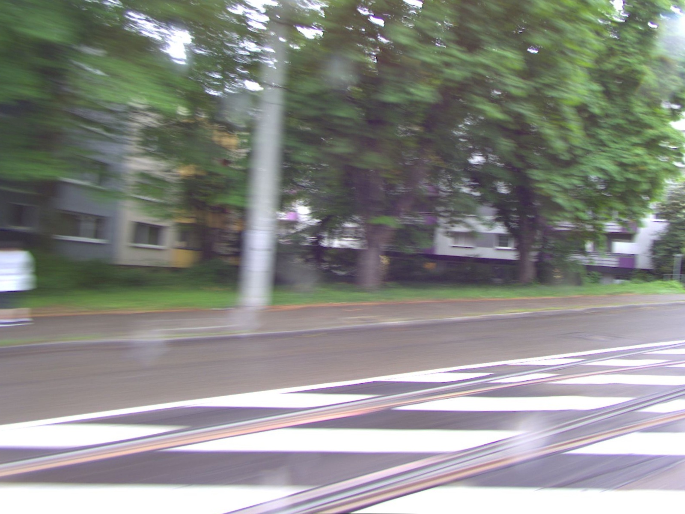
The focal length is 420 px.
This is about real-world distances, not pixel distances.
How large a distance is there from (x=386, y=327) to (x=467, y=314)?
3.09 m

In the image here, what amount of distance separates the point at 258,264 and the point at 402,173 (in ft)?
30.7

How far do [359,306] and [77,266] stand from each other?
881 centimetres

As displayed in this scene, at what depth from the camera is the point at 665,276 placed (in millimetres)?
26215

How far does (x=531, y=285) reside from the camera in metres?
20.4

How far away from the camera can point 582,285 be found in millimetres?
21295

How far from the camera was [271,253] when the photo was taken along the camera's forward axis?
65.0ft

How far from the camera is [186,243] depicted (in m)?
29.5

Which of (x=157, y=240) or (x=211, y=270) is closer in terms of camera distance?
(x=211, y=270)

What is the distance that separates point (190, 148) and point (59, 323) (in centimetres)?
512

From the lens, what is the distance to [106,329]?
7.98 meters

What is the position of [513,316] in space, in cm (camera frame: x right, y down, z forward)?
(479, 159, 1148)

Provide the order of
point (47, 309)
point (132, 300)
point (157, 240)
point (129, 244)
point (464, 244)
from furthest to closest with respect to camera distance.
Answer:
point (464, 244) → point (157, 240) → point (129, 244) → point (132, 300) → point (47, 309)

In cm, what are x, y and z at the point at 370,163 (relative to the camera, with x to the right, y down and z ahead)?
(86, -270, 1273)

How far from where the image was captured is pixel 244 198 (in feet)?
39.2

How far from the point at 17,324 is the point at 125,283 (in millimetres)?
6218

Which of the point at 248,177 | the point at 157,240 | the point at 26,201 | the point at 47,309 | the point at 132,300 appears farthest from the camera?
the point at 157,240

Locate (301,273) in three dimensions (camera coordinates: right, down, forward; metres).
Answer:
(-2.20, 0.84, 22.78)

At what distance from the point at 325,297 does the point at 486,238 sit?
28.6m

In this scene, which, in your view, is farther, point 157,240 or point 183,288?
point 157,240

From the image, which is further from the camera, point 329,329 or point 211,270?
point 211,270

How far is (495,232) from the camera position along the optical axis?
1483 inches

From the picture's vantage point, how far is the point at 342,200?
62.2ft
